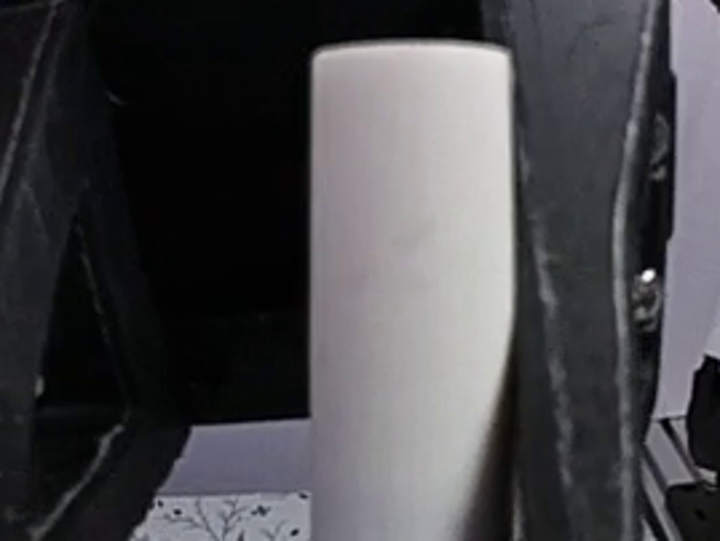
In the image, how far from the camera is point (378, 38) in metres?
0.108

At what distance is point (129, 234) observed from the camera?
121 millimetres

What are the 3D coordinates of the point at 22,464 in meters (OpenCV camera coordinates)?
(-0.030, 0.017, 0.077)

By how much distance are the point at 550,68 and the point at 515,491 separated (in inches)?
1.56

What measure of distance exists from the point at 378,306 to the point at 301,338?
7.0cm

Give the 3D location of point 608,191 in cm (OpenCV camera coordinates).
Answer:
(2.0, -0.6, 7.2)

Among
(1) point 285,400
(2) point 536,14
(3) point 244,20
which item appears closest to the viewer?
(2) point 536,14

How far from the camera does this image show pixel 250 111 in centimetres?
11.5

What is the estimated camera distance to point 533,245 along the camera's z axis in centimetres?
6.9

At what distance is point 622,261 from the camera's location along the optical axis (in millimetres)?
68

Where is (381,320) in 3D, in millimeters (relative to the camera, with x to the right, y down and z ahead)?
(1, 3, 62)

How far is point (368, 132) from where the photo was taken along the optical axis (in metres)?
0.061

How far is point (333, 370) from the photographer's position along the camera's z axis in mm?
65

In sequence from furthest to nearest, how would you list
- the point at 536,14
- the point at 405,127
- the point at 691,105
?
the point at 691,105 > the point at 536,14 > the point at 405,127

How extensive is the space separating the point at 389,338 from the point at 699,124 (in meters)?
0.676

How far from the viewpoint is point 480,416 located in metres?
0.063

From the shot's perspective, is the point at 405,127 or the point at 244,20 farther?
the point at 244,20

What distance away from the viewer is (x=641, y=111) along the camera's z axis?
0.079 metres

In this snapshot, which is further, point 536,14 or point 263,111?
point 263,111

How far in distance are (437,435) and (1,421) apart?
38mm

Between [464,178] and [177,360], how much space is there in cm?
8.2

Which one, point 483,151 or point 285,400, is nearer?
point 483,151
